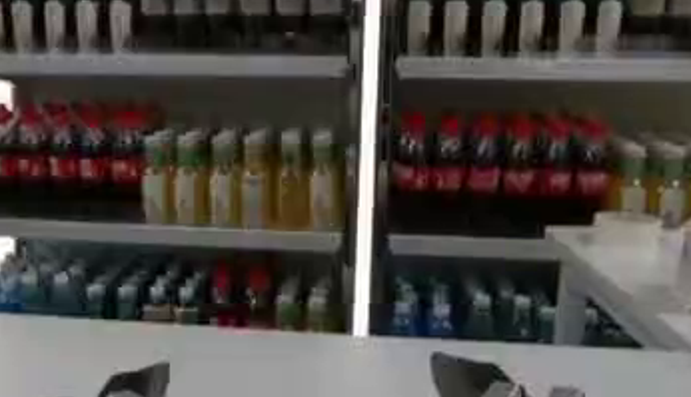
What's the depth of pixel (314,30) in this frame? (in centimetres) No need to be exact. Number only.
139
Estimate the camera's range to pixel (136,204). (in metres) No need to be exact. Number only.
1.44
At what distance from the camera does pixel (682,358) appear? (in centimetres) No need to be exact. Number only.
64
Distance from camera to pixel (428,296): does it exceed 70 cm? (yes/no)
Yes
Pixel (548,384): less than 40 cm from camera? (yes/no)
No
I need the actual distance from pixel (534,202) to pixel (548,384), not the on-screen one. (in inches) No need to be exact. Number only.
34
